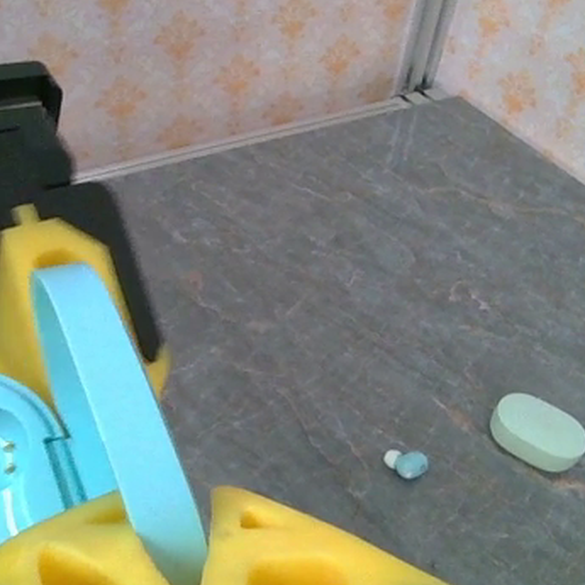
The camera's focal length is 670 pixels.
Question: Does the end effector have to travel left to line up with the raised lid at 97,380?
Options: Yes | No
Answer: Yes

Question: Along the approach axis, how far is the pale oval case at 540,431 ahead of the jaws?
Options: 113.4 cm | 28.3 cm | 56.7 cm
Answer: 28.3 cm

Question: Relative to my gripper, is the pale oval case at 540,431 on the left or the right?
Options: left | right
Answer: right

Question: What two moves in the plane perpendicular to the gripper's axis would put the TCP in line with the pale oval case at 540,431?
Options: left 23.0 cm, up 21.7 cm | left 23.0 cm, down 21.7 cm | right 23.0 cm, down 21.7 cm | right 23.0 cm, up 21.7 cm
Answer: right 23.0 cm, down 21.7 cm

